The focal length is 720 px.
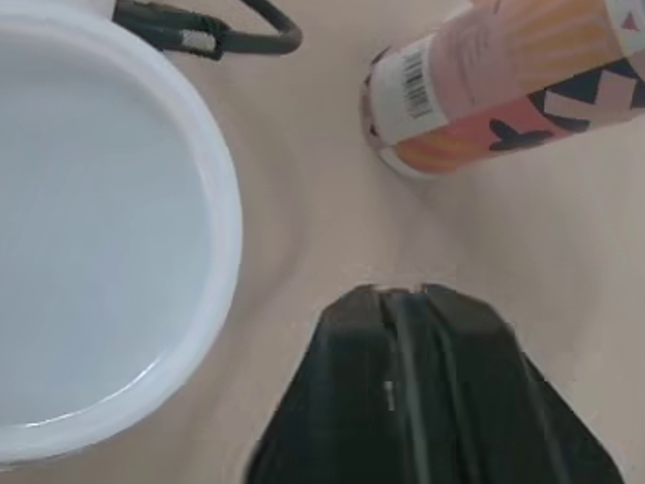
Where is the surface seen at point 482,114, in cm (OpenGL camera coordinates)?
(5.9, 4.7, -26.4)

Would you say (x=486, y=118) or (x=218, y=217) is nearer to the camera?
(x=218, y=217)

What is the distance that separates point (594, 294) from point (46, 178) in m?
0.334

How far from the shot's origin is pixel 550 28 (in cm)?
22.6

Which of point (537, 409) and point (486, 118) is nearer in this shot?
point (537, 409)

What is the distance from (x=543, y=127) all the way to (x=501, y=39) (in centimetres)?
3.5

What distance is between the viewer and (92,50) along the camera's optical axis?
0.110 metres

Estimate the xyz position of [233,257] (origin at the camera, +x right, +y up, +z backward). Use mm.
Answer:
(-15, -3, -120)

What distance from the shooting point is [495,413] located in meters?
0.065

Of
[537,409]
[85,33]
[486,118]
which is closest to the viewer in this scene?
[537,409]

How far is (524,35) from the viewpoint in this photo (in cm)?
23.5

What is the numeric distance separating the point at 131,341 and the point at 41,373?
0.014 m

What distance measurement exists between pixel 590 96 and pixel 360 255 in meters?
0.123

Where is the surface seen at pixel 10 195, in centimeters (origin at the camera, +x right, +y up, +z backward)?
(-4.9, 0.7, -11.3)

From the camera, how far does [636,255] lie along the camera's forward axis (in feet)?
1.332

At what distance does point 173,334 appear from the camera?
118 millimetres

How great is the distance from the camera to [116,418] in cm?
11.3

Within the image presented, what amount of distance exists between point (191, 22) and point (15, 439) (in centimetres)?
11.1

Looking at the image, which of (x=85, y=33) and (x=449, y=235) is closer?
(x=85, y=33)

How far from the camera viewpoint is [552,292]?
0.368m

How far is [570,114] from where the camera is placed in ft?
0.785

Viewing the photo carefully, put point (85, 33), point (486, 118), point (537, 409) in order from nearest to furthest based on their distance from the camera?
point (537, 409) → point (85, 33) → point (486, 118)

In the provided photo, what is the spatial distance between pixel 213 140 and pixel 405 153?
0.200 m
